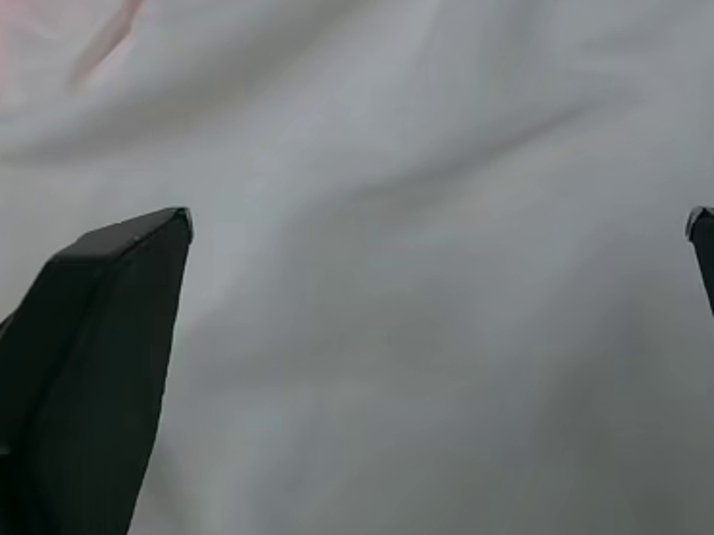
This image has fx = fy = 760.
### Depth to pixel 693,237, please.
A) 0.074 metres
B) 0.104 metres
B

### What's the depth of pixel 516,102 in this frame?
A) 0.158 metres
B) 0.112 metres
A

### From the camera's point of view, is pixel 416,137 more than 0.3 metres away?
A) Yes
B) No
B

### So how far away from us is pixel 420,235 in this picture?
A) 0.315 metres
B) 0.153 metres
B

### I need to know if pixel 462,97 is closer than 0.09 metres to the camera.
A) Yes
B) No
B

